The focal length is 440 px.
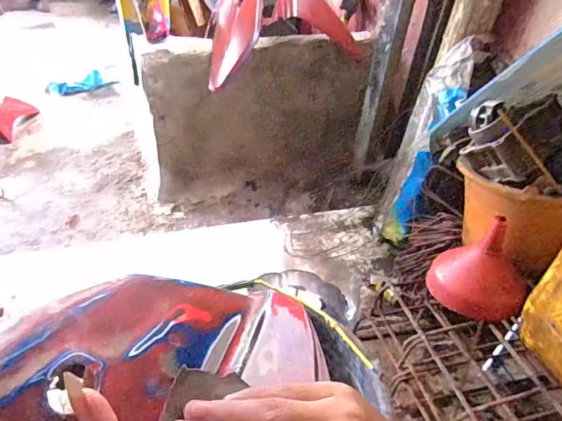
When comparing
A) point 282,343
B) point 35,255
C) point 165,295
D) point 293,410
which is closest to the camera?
point 293,410

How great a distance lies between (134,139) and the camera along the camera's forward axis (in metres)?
1.671

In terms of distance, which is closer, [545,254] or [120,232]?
[545,254]

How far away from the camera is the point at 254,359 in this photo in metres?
0.297

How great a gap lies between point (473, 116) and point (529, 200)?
161mm

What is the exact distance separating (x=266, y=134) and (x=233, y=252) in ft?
1.328

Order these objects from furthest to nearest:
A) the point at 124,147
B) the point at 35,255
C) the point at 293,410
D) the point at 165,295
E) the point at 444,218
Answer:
the point at 124,147, the point at 35,255, the point at 444,218, the point at 165,295, the point at 293,410

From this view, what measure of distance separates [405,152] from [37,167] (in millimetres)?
1200

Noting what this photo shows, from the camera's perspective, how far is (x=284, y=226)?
1.189 meters

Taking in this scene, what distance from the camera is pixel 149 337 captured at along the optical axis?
24.6 cm

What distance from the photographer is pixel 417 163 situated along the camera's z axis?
1041 millimetres

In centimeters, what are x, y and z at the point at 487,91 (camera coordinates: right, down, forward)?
(32.1, -18.4, 74.0)

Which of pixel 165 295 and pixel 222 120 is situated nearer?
pixel 165 295

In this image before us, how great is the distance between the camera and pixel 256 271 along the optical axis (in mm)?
1093

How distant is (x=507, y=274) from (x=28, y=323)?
680mm

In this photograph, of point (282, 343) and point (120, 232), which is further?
point (120, 232)

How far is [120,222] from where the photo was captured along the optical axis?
1292mm

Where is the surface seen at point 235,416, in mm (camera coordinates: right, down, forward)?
(-26, 116, 237)

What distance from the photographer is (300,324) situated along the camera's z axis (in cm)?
37.0

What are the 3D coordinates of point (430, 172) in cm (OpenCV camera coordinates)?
(32.7, -8.2, 101.6)

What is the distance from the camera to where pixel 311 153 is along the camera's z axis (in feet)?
4.551

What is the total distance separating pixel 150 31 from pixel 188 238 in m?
0.562

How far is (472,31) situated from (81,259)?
105.0 centimetres
